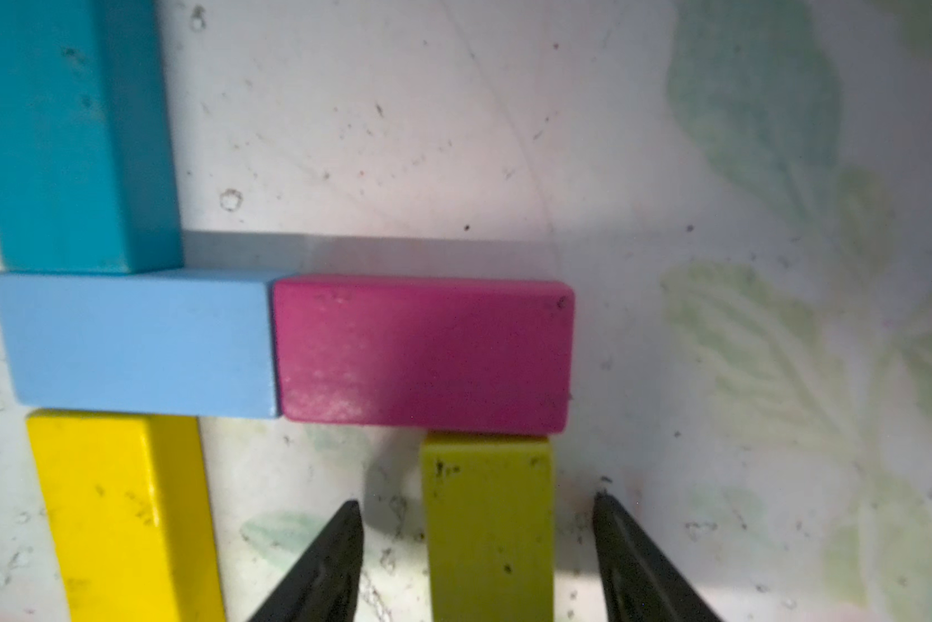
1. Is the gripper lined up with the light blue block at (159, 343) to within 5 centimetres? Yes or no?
No.
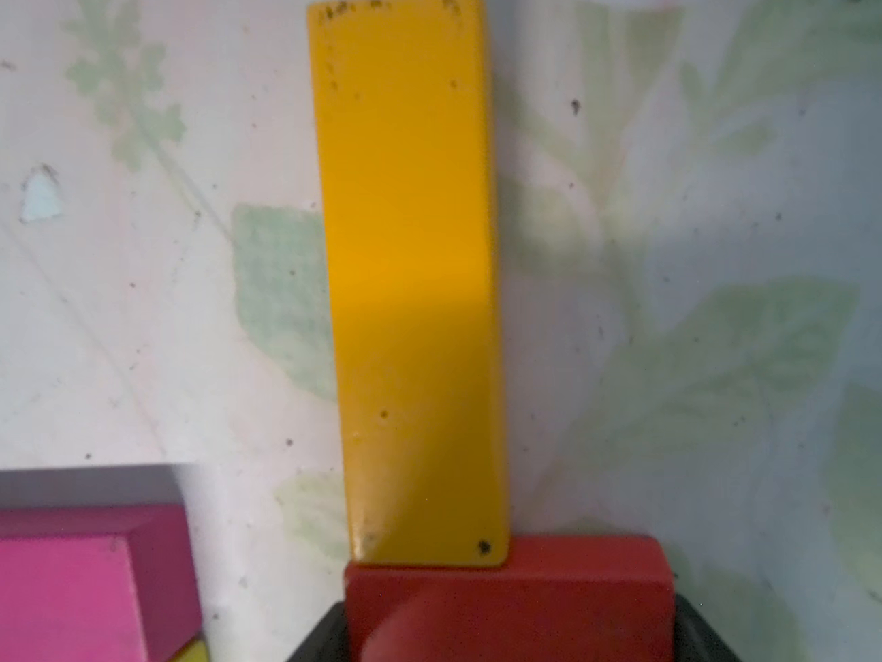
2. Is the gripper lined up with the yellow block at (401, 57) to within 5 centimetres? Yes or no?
No.
